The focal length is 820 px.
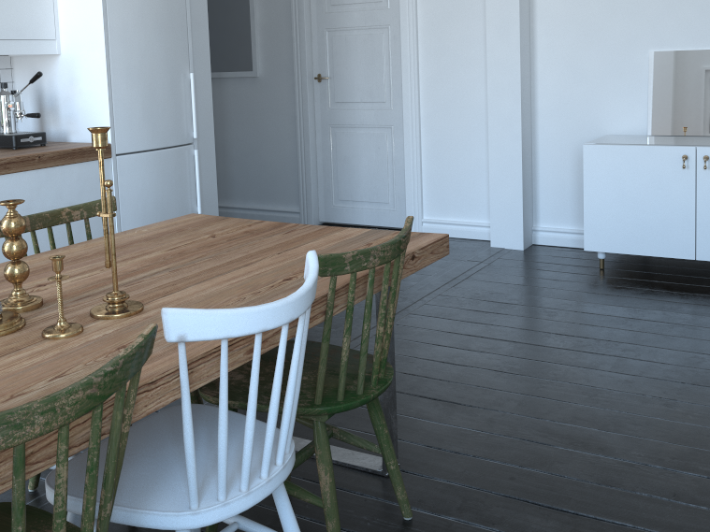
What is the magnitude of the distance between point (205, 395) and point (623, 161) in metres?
3.14

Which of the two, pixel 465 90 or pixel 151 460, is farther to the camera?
pixel 465 90

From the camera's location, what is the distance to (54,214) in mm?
2606

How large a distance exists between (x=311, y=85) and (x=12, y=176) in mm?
2874

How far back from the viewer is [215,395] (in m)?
2.09

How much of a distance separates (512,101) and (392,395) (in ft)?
9.88

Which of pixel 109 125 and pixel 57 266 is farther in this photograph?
pixel 109 125

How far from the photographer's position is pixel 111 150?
161 inches

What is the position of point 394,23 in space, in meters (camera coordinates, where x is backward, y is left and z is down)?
(-5.65, -0.28, -1.70)

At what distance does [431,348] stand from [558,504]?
4.26ft

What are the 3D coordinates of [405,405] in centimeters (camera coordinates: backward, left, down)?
(-309, -18, 50)

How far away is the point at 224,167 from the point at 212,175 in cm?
183

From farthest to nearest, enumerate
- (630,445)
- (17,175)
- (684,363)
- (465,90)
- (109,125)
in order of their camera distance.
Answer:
(465,90), (109,125), (17,175), (684,363), (630,445)

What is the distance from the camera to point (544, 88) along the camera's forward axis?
516 cm

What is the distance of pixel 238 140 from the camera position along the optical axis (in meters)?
6.53

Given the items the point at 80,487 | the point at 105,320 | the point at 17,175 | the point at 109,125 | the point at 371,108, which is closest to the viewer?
the point at 80,487

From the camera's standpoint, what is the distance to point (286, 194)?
6.40 meters

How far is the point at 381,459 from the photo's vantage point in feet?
8.75

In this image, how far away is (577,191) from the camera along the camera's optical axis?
522 cm

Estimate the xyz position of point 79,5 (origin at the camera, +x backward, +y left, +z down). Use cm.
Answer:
(-399, 137, -129)

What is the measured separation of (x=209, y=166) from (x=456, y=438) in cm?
261

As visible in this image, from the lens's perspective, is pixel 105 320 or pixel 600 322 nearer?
pixel 105 320

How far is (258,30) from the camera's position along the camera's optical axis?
6.19 meters
